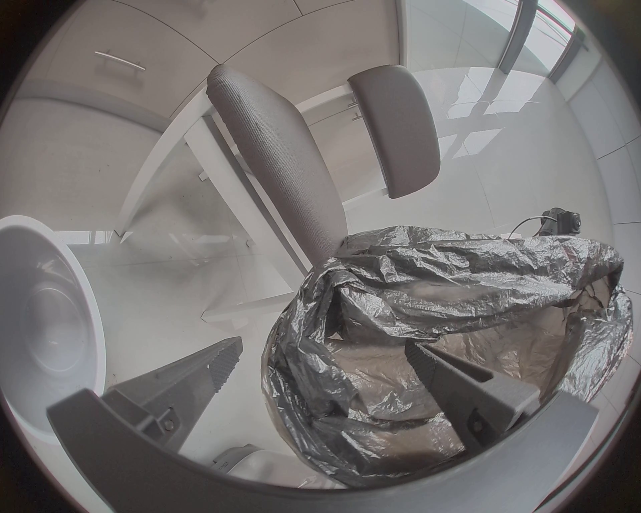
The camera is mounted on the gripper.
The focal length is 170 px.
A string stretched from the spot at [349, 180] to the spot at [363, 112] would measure 560 mm.
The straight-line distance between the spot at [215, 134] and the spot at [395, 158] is 471 mm.
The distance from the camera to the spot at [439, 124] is 734 mm.
